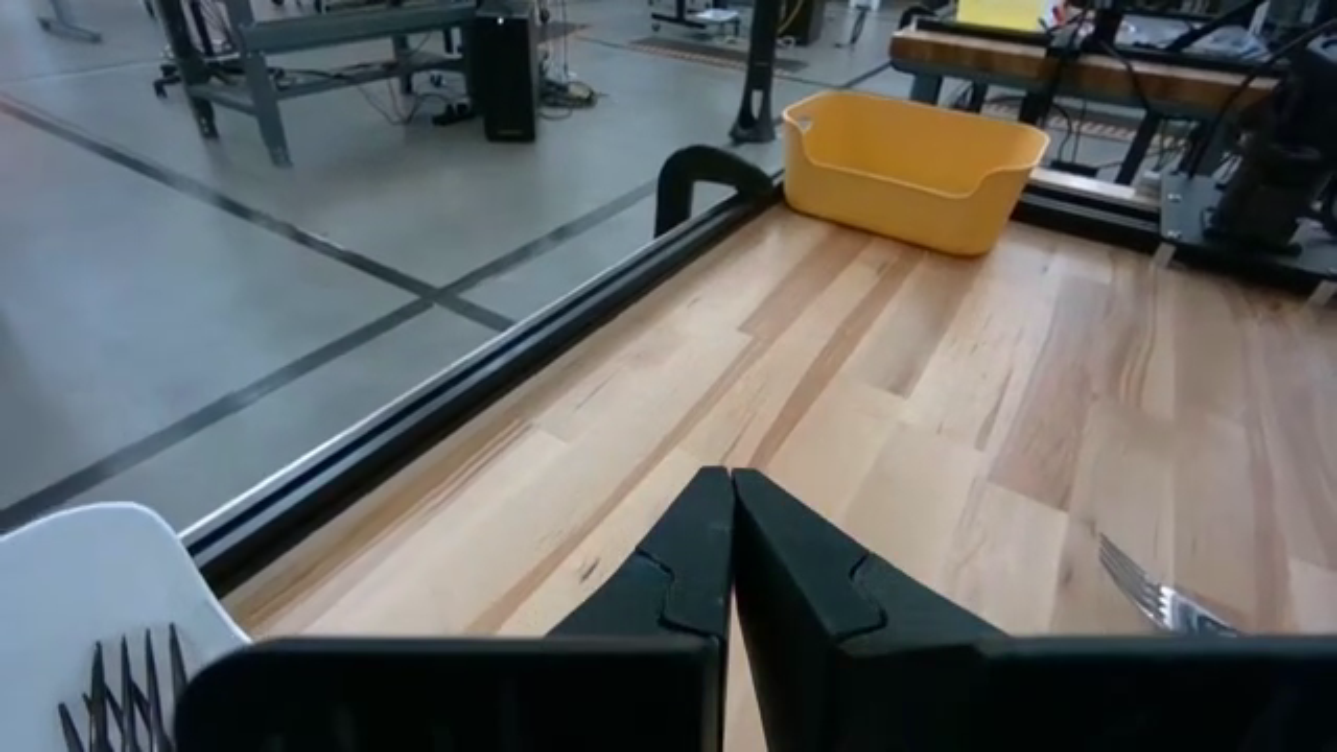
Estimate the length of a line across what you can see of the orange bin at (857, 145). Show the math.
True size ≈ 18.8 cm
Opposite edges: (785, 147), (1019, 195)
Size in pixels = √((1019 - 785)² + (195 - 147)²) = 239 px
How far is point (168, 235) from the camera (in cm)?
245.0
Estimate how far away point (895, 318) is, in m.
0.46
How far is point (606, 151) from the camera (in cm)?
344.0
